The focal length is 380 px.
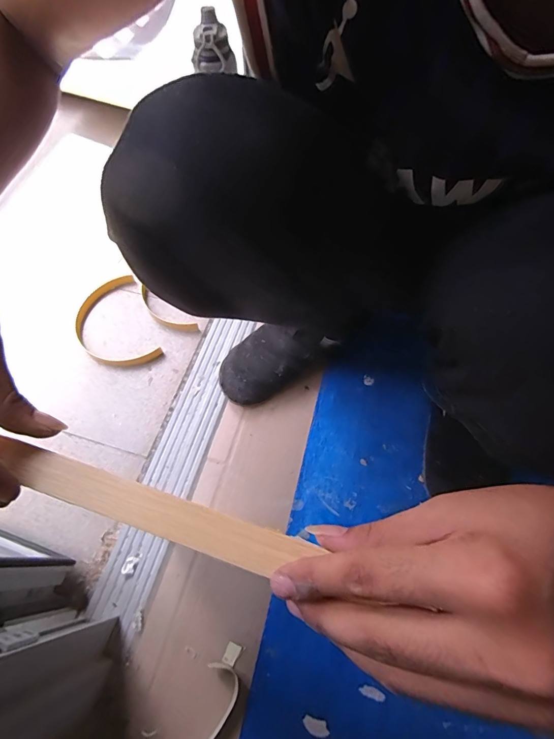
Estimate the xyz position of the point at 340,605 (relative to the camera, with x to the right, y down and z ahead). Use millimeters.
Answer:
(29, 107, 173)

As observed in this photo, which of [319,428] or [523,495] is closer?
[523,495]

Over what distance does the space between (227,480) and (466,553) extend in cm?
45.9

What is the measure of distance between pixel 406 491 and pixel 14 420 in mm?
494

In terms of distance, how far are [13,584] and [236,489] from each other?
10.95 inches

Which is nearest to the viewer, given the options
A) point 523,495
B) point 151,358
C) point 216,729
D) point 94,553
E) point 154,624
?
point 523,495

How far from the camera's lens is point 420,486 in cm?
55.1

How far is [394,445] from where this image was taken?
1.892ft

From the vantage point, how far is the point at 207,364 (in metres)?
0.665

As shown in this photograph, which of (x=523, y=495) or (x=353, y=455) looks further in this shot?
(x=353, y=455)

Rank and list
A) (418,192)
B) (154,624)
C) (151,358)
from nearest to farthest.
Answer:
(418,192) < (154,624) < (151,358)

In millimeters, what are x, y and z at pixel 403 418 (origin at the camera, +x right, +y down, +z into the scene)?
(199, 76, 594)

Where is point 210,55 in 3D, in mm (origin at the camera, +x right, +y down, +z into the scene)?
(-119, -566, 683)

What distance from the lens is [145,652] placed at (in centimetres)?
47.2

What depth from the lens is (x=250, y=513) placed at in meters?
0.543

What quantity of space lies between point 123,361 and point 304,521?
416 mm

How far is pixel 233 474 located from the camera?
0.570 meters

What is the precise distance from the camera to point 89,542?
55.3cm

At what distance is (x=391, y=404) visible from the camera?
604mm

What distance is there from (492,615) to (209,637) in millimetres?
460

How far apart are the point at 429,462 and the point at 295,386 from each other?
230mm

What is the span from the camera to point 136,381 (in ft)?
2.197

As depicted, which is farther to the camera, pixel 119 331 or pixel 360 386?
pixel 119 331
